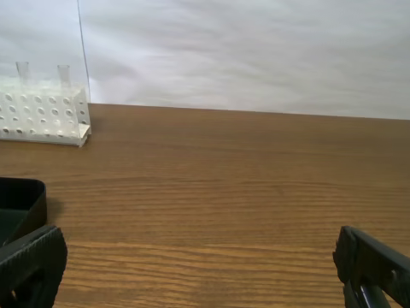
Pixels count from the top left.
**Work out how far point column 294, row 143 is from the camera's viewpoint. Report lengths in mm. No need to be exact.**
530

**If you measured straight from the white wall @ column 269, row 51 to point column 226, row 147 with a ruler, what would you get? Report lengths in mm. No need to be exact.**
233

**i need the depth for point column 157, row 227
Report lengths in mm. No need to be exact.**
326

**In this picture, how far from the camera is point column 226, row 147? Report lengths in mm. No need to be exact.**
497

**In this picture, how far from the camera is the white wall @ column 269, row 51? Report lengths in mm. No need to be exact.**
576

